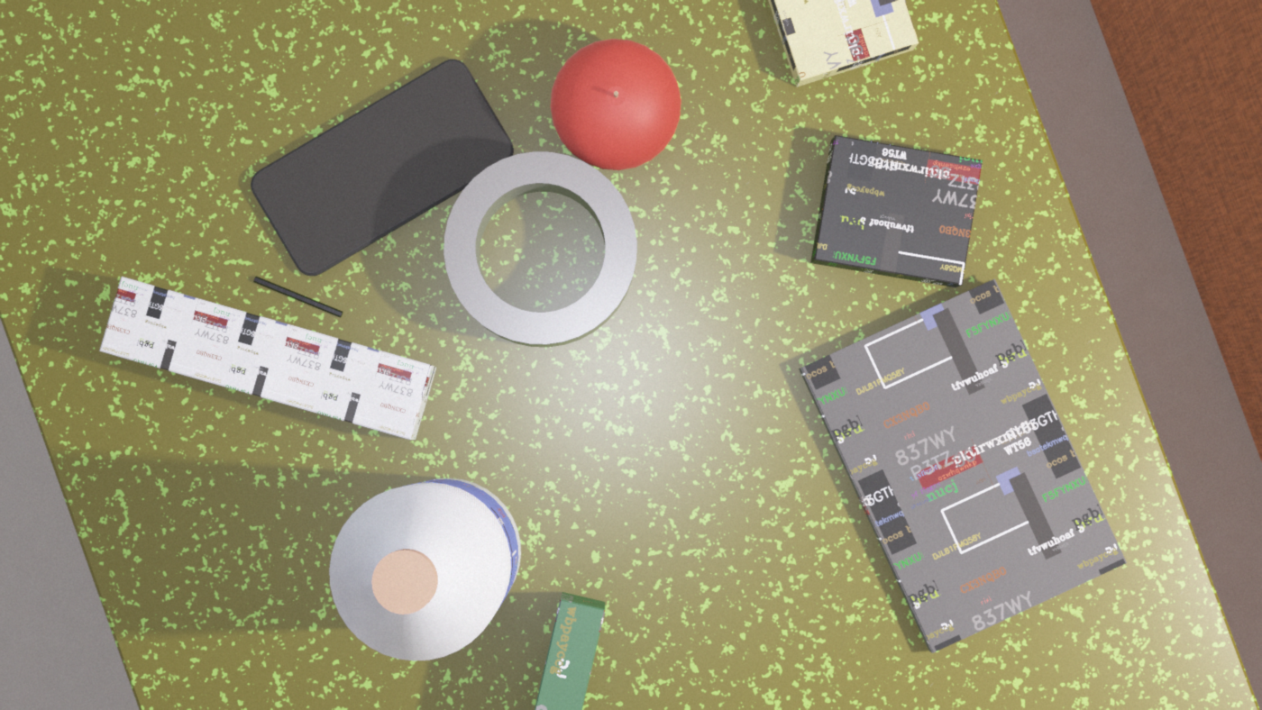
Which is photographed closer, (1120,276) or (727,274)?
(727,274)

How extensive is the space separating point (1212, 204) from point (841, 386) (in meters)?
0.683

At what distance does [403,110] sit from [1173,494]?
518mm

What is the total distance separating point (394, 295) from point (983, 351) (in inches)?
13.97

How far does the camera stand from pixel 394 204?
141.5cm

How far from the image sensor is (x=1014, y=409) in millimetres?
1408

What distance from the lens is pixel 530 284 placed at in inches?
56.01

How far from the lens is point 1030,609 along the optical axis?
1419 mm

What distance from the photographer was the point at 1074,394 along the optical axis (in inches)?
56.06

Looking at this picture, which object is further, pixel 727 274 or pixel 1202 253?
pixel 1202 253

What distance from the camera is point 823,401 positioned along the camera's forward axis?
140.7cm

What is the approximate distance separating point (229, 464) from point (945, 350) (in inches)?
17.10

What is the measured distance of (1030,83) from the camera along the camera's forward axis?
6.935 feet

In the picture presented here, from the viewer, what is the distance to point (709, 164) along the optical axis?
1.427 meters

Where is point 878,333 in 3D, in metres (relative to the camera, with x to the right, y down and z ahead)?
(0.148, -0.013, 1.408)

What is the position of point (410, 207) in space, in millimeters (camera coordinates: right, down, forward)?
(-132, -88, 1415)

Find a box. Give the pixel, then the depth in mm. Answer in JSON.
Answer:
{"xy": [896, 211], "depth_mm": 1399}

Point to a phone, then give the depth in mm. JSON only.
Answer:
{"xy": [380, 168], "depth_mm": 1416}
